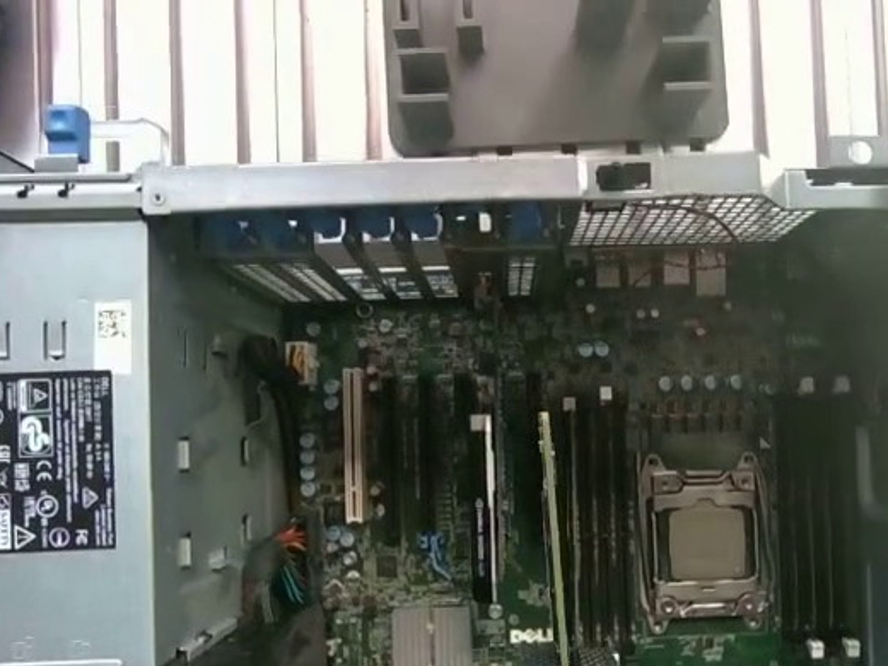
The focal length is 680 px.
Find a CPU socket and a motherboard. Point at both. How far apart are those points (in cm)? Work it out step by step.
CPU socket: at (702, 518), depth ≈ 38.5 cm
Motherboard: at (675, 373), depth ≈ 39.4 cm
Offset across the image ≈ 8.4 cm
Depth offset = 39.4 − 38.5 = 0.9 cm
Straight-line distance = √(offset across the image² + depth offset²) = √(8.4² + 0.9²) = 8.4 cm
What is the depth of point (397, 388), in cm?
38.7
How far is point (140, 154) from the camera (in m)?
0.366
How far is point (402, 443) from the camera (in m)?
0.387
